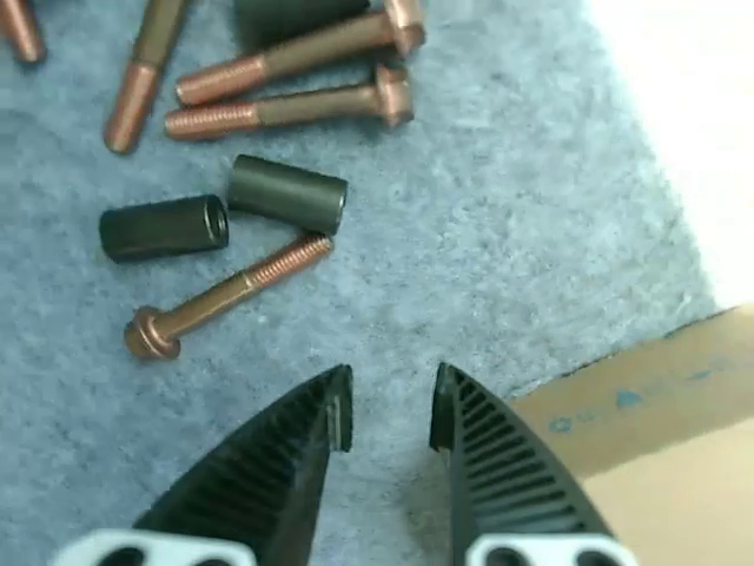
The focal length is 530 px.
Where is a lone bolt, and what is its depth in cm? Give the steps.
Position in the image: (225, 301)
Opposite edges: (127, 345), (316, 262)
Span in the image = sqrt((316 - 127)^2 + (345 - 262)^2) = 206 px
Actual span: about 6.8 cm
Distance = focal length * actual span / span in the image = 530 * 6.8 / 206 = 17.5 cm
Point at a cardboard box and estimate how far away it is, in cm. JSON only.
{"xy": [660, 438], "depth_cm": 15.3}
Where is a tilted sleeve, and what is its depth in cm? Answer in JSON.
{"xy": [289, 192], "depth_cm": 15.9}
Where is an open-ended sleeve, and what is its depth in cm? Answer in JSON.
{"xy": [166, 228], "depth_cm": 16.1}
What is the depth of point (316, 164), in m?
0.171
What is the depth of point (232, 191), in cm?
15.8
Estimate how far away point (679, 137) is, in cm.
17.2
